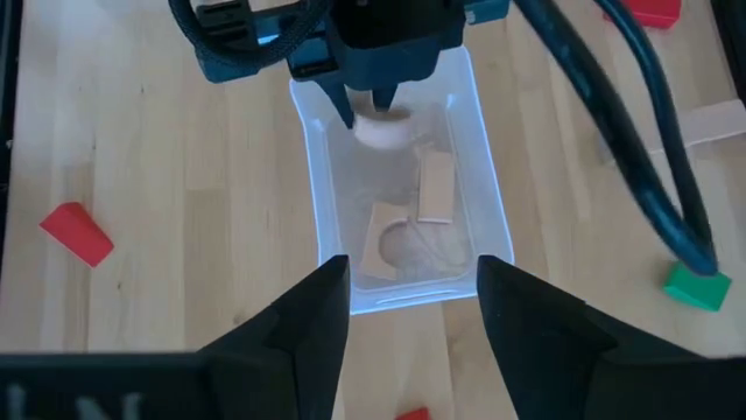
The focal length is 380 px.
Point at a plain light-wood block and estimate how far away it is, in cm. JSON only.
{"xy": [436, 162], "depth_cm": 33.9}
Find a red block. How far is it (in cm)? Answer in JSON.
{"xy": [71, 226], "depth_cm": 35.3}
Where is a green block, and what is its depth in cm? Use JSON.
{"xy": [701, 291], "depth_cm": 30.1}
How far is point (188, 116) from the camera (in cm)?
38.4
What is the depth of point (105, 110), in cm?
39.2
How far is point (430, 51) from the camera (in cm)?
17.9
